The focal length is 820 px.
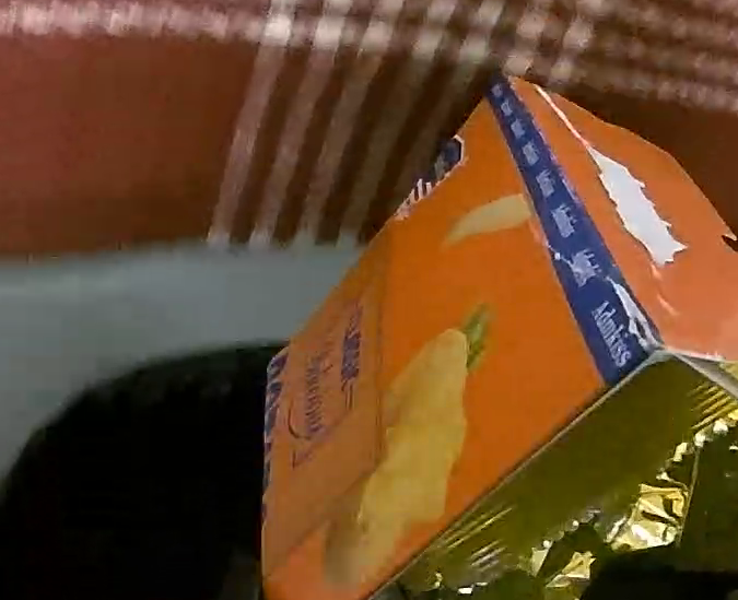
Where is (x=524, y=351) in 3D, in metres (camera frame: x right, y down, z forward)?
(0.020, 0.006, 0.105)

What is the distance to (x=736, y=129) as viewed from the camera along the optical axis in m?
0.250

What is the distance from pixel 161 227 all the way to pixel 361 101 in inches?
2.72

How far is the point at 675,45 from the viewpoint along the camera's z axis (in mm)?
219

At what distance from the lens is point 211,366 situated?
34.3 centimetres

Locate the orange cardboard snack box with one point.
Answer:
(438, 391)

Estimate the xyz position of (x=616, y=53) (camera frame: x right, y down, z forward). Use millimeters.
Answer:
(70, -71, 218)

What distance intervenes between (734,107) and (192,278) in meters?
0.210

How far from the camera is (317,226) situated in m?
0.251

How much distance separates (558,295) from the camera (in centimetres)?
10.7

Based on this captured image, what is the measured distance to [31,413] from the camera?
355 millimetres

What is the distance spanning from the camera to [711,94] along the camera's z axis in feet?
0.777

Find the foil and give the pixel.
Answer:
(635, 522)

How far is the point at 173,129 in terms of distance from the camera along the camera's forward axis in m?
0.209
